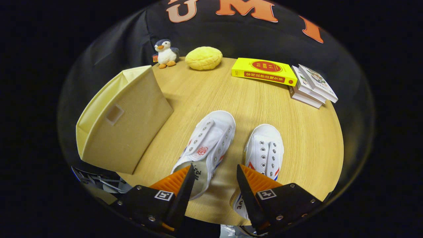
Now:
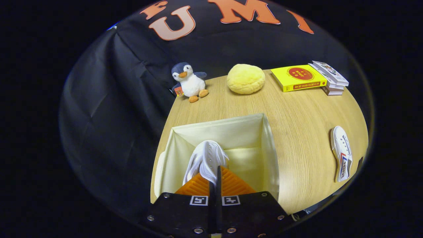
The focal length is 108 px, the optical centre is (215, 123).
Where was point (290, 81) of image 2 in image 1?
[243, 67]
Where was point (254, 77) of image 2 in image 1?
[204, 55]
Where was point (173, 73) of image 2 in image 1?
[155, 45]
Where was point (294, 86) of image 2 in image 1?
[245, 73]
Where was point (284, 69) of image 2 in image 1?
[251, 60]
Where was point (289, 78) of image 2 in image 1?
[246, 66]
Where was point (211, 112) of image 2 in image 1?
[164, 78]
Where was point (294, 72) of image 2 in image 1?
[259, 64]
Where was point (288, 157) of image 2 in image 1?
[181, 125]
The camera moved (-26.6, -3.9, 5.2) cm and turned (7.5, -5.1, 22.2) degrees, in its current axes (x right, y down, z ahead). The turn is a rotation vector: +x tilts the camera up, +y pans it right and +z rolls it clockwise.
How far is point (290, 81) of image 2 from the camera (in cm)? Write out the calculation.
Match in image 1: (243, 67)
Lens distortion: too large to triangulate
Estimated depth: about 34.5 cm
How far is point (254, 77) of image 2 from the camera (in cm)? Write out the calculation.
Match in image 1: (204, 55)
Lens distortion: too large to triangulate
Estimated depth: about 35.7 cm
